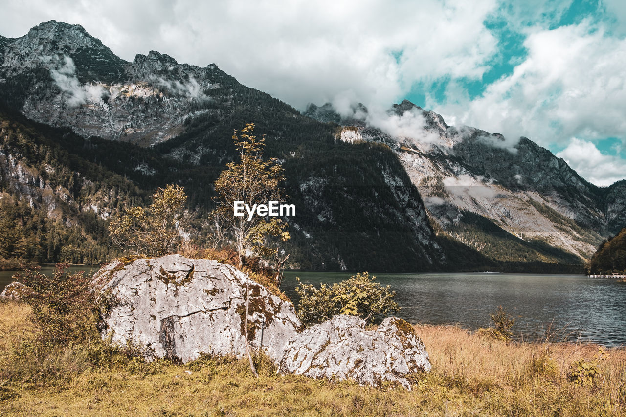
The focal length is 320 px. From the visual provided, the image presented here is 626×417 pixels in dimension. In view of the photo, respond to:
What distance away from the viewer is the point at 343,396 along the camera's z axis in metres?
8.68

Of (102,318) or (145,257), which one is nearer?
(102,318)

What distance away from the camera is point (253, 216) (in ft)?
68.6

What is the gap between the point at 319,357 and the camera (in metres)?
10.6

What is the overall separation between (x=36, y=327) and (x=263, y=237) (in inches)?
396

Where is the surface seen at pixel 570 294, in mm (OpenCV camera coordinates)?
(60470, 20176, 74875)

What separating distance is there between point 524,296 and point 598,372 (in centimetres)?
7343

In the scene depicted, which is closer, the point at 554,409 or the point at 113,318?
the point at 554,409

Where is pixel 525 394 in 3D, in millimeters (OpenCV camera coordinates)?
(5470, 4795, 8242)

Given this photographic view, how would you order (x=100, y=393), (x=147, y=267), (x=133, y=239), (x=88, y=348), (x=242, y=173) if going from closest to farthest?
1. (x=100, y=393)
2. (x=88, y=348)
3. (x=147, y=267)
4. (x=242, y=173)
5. (x=133, y=239)

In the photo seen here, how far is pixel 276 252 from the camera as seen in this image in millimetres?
18328

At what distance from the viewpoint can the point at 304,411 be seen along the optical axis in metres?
7.77

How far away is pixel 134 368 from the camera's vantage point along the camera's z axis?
1077 centimetres

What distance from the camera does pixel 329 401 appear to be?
8.29 m

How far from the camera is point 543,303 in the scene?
58250 mm

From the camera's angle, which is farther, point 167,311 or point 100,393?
point 167,311

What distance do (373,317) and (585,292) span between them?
90511mm

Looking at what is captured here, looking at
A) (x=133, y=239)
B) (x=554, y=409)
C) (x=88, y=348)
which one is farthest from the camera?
(x=133, y=239)

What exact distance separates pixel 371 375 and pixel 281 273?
10.6 meters

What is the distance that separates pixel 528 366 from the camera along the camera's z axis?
10.2m

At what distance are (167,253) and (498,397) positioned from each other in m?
19.4

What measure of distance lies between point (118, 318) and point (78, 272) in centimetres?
272

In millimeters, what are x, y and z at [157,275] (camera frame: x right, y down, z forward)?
(-6479, 2796, 13328)
